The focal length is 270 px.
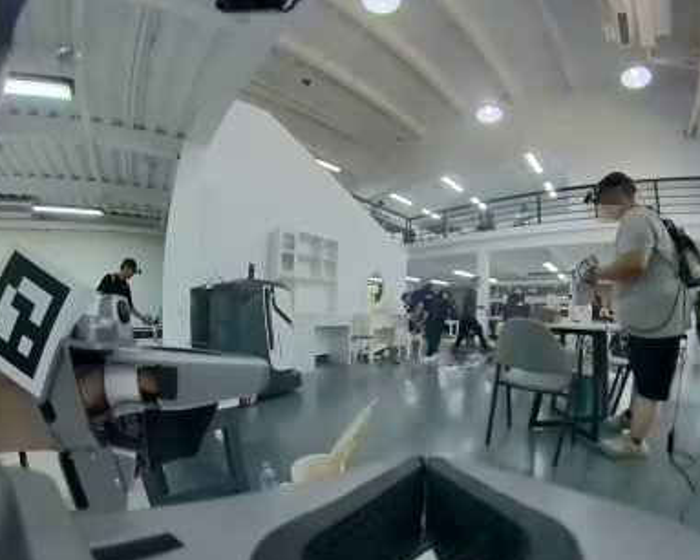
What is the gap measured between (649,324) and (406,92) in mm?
7416

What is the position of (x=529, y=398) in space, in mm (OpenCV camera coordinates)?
(1646, 1103, 2053)

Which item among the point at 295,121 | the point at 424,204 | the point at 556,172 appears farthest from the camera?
the point at 424,204

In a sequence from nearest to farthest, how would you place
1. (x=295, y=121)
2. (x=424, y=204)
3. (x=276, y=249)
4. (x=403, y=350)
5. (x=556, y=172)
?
(x=276, y=249), (x=403, y=350), (x=556, y=172), (x=295, y=121), (x=424, y=204)

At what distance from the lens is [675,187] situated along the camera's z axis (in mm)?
2908

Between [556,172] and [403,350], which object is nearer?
[403,350]

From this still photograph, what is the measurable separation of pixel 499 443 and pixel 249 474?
4.687 feet

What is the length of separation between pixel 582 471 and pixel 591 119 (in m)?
7.10

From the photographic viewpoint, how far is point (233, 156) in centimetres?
350.4

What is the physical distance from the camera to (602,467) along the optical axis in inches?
32.21

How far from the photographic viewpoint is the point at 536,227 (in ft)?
16.50

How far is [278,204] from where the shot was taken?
394.8cm

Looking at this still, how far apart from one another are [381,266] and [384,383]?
2.67m

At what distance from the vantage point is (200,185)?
2717 mm

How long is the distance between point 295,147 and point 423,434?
4.19 meters

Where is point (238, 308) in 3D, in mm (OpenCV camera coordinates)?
(-946, 220, 2368)

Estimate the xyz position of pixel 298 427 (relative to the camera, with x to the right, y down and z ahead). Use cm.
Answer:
(-39.8, 99.7, 179.5)

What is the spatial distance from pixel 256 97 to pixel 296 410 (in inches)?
292.44

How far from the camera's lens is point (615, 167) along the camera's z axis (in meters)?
3.97

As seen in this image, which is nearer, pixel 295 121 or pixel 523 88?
pixel 523 88

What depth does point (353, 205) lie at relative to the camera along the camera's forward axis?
4850 millimetres

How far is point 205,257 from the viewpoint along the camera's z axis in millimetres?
3198
